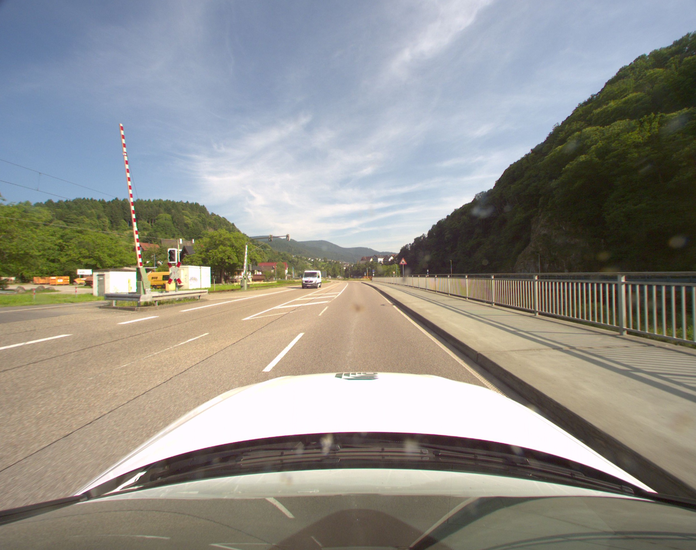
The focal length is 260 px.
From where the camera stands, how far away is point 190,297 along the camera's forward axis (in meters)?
15.3

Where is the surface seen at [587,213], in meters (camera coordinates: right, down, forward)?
(61.38, -15.48, 68.22)

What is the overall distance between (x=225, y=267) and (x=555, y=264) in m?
85.4

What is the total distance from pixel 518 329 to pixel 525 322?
2.50ft

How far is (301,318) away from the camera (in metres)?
9.41

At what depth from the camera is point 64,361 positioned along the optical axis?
4.84m

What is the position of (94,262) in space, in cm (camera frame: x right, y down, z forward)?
(-5491, -228, 5536)

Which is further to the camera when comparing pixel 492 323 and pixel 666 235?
pixel 666 235

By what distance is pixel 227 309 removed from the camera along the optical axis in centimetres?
1211

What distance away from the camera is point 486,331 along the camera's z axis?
5874 mm

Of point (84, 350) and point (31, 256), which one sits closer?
point (84, 350)

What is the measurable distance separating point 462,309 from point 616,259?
7853cm

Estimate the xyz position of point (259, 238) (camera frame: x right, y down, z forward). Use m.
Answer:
(-10.53, -3.94, 29.35)

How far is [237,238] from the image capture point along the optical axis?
188 ft

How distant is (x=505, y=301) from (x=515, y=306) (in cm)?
62

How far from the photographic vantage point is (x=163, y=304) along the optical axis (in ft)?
43.4

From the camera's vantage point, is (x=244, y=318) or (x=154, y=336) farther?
(x=244, y=318)

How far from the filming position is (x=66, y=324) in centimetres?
866

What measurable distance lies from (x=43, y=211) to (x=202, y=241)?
23672mm

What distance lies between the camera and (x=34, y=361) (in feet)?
15.8

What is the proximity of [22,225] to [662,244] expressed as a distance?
112516 mm

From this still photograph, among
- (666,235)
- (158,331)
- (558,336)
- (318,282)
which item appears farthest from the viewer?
(666,235)

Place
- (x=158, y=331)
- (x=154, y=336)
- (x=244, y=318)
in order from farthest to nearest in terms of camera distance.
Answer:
1. (x=244, y=318)
2. (x=158, y=331)
3. (x=154, y=336)
